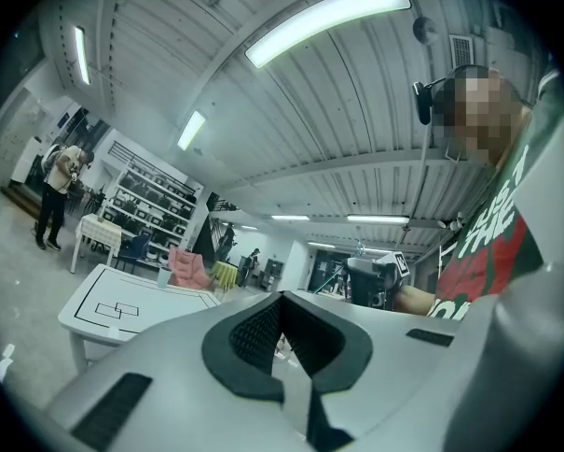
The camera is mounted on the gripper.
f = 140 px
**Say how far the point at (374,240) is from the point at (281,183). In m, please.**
4.02

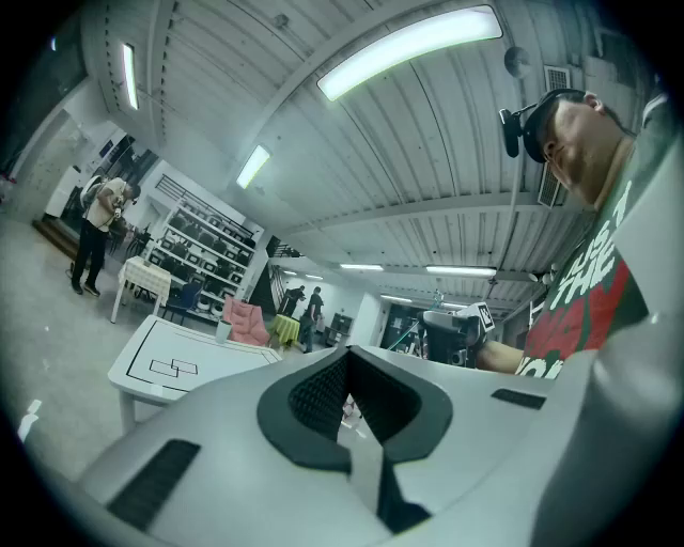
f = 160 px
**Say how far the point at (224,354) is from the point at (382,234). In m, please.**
3.03

